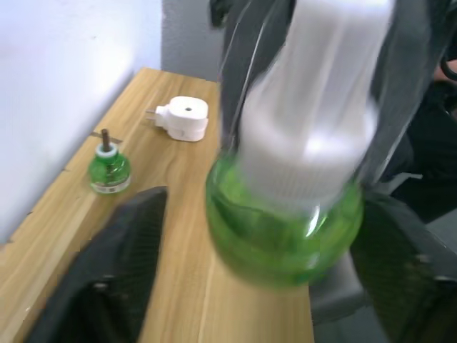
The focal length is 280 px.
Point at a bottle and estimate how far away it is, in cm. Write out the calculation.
Pixel: (110, 167)
Edge pixels: (109, 139), (109, 193)
Apparent size = 193 − 139 = 54 px
Real size ≈ 5.7 cm
Distance from the camera = focal length × real size ÷ apparent size = 280 × 5.7 ÷ 54 = 29.6 cm
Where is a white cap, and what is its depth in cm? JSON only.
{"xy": [283, 113], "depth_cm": 5.8}
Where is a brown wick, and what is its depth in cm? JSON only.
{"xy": [107, 149], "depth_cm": 29.5}
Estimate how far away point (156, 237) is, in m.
0.083
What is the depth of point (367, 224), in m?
0.077
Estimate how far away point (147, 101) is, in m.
0.439
